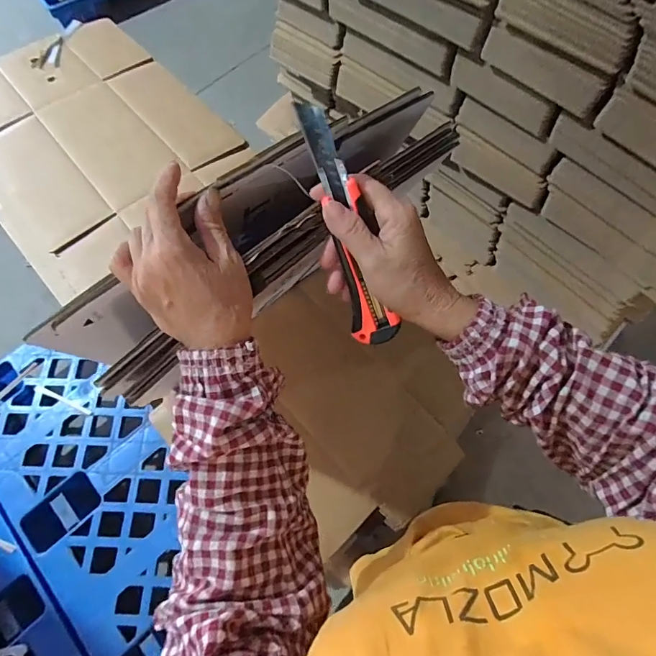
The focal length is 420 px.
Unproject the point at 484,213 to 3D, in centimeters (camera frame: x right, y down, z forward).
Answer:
(40.9, -29.8, 109.7)

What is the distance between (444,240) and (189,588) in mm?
1179

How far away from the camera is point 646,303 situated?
37.25 inches

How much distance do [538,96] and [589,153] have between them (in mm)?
143

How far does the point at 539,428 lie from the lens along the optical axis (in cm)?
29.7

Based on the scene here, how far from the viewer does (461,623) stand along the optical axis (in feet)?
0.679

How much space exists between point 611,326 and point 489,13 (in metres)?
0.796

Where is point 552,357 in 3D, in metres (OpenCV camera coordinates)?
(0.150, 0.020, 0.280)

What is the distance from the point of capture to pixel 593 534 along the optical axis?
0.221m

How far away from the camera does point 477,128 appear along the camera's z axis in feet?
3.054

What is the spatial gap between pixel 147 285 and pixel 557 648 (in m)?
0.294

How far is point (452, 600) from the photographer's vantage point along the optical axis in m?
0.223

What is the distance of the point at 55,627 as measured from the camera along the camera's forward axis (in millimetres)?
1028

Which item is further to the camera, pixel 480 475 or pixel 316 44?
pixel 480 475

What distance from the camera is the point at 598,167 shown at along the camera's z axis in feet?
2.589

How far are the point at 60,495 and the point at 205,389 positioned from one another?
1.142m

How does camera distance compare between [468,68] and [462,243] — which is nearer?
[468,68]

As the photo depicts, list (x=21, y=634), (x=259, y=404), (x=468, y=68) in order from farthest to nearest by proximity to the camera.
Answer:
(x=21, y=634) → (x=468, y=68) → (x=259, y=404)

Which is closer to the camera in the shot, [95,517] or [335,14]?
[335,14]

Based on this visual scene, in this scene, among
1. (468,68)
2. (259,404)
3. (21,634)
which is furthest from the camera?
(21,634)

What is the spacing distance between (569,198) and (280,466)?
0.874m

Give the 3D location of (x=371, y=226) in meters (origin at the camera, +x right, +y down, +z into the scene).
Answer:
(0.031, -0.074, 0.303)

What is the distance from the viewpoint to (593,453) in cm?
29.3
